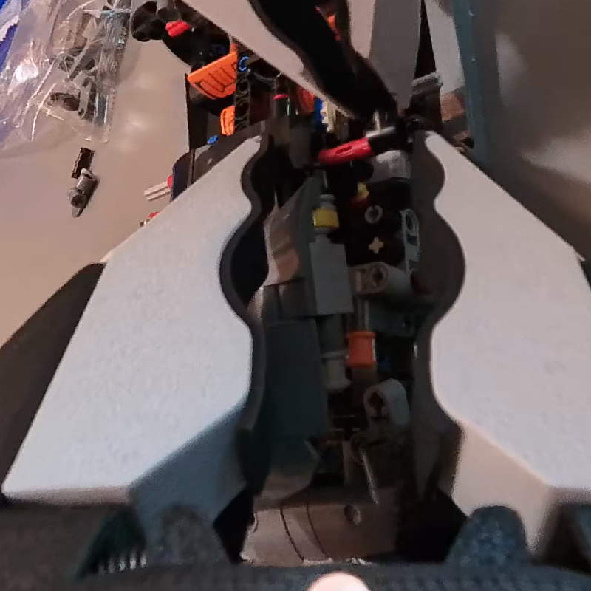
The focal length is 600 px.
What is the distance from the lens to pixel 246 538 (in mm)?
148

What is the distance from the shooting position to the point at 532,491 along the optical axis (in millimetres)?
65

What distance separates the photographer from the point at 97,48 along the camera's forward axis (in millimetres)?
292

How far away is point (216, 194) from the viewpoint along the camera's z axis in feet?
0.357

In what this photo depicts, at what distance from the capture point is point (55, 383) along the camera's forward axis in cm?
7.9

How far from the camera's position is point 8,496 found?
69 millimetres

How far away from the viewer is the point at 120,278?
93 mm
